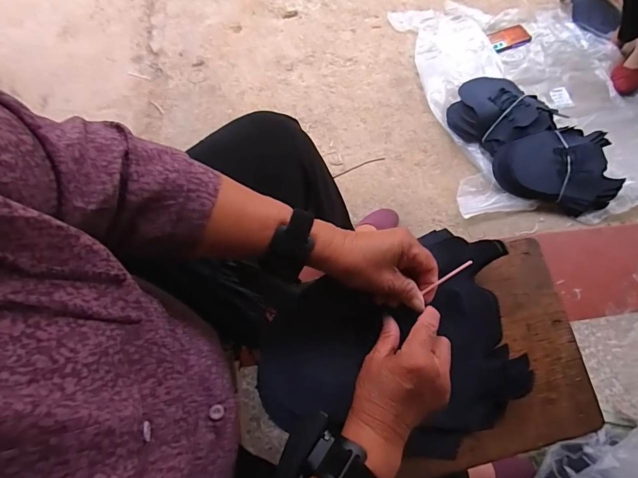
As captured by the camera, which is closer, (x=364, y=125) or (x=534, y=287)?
(x=534, y=287)

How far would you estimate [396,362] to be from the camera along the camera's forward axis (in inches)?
12.91

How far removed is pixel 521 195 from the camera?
92.4 cm

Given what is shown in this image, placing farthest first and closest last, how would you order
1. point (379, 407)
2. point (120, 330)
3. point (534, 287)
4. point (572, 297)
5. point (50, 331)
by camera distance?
1. point (572, 297)
2. point (534, 287)
3. point (379, 407)
4. point (120, 330)
5. point (50, 331)

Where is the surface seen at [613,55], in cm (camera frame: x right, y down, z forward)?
(92.4, -57.6, 112.3)

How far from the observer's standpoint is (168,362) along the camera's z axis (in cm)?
30.1

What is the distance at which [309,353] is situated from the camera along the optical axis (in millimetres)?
423

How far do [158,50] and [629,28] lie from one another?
1.36 metres

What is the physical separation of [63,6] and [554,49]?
1.58m

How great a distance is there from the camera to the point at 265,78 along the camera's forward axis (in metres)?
1.16

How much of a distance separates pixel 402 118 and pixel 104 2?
1.05 m

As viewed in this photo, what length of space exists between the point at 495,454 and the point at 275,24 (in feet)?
4.16

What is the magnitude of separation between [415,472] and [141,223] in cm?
35.3

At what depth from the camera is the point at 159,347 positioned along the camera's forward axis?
298 mm

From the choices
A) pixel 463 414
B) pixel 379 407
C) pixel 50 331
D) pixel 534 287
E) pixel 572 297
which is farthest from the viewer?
pixel 572 297

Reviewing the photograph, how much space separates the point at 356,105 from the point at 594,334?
0.84 metres

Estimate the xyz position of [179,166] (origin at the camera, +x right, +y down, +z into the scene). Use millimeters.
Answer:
(-113, -60, 332)

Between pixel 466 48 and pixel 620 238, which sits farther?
pixel 466 48

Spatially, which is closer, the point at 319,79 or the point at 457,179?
the point at 457,179

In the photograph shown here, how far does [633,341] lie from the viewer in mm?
818

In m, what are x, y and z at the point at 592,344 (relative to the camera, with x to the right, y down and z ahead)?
(0.621, 0.238, 0.817)

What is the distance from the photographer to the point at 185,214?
0.33m

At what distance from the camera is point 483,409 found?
39.3cm
